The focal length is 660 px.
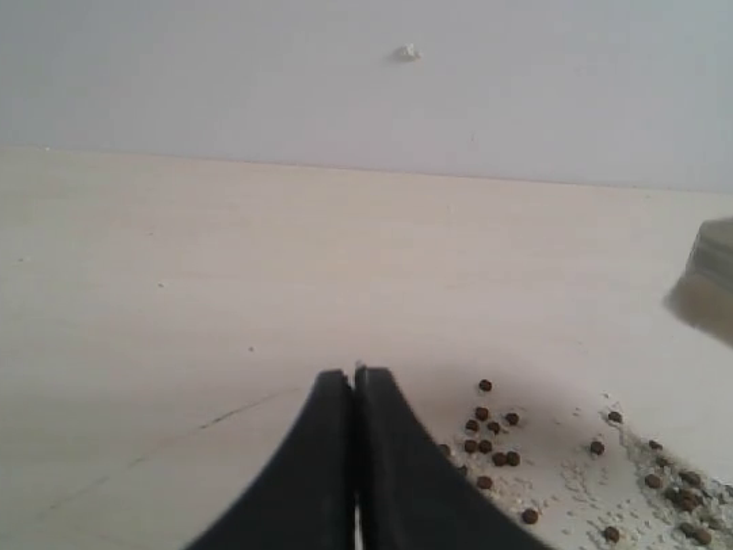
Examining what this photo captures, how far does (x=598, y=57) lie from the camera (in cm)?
65.6

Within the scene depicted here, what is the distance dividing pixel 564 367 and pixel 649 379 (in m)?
0.06

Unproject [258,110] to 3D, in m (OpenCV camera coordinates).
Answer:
(-0.107, -0.162, 0.646)

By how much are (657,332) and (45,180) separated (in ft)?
1.72

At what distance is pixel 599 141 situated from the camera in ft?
2.34

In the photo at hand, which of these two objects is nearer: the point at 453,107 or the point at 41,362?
the point at 41,362

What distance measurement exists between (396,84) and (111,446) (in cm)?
43.5

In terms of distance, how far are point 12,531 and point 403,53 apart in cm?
50.0

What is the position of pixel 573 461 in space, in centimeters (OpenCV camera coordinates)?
(11.7, 10.5, 39.1)

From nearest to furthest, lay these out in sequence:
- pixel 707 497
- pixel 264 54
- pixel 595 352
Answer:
1. pixel 707 497
2. pixel 595 352
3. pixel 264 54

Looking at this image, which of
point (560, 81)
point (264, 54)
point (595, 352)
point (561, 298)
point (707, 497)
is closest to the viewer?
point (707, 497)

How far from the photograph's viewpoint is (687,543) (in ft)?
1.16

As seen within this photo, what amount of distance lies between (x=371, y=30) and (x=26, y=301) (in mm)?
378

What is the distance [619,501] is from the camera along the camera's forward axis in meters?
0.37

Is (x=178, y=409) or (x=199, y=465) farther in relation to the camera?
(x=178, y=409)

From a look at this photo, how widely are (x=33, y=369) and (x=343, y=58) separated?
1.281ft

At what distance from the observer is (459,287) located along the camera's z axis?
0.53 m

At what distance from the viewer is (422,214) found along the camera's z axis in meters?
0.63

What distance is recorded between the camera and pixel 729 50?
0.67 meters

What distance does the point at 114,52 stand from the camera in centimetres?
59.6

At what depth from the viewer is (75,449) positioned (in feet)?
1.15

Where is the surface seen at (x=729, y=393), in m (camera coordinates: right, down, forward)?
(0.242, 0.078, 0.462)

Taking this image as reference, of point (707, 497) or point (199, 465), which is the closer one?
point (199, 465)
